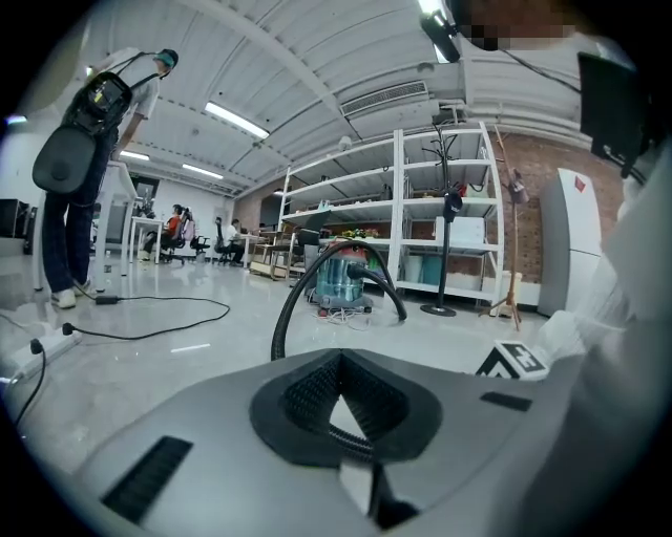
- From the viewpoint of this shot, is the spot at pixel [445, 306] under 3.2 meters away? Yes or no?
- Yes.
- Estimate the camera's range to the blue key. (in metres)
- Blue key not found.
- At which pixel can you see the vacuum cleaner, and how far away, in metres?
- [341, 278], 0.89 meters
- Along the viewing direction, how far away is the hose? (in metres)
- 0.47 meters.
